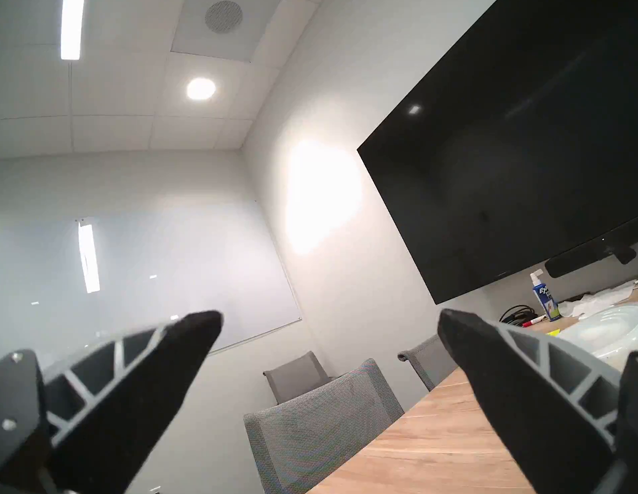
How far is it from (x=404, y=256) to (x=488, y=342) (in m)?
1.822

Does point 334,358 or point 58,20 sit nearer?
point 58,20

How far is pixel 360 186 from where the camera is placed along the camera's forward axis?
2.014 m

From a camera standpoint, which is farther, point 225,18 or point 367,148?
point 225,18

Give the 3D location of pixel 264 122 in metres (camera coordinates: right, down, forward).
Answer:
(-0.478, -1.085, 2.774)

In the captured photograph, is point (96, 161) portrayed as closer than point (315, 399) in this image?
No

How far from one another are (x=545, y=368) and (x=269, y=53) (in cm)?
269.4

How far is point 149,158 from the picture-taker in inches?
108.05

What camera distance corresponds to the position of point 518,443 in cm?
7.0

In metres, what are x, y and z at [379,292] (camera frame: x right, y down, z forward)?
(0.384, 0.292, 2.052)

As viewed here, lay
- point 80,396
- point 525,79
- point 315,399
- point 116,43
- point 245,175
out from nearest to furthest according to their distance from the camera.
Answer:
point 80,396
point 315,399
point 525,79
point 116,43
point 245,175

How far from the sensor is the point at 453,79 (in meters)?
1.283

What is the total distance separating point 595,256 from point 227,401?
7.558 ft

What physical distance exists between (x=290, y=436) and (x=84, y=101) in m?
2.440

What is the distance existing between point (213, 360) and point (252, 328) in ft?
1.216

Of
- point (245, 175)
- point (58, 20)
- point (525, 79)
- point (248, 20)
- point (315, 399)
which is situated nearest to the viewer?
point (315, 399)

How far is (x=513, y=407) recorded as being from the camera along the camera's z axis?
74 mm

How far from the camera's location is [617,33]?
777 millimetres

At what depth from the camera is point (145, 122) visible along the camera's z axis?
2.454 metres

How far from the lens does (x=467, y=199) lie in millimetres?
1352

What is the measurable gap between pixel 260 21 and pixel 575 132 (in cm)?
198.1

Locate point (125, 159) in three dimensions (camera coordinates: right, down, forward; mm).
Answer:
(-1644, -733, 2627)

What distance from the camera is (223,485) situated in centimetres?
201.7
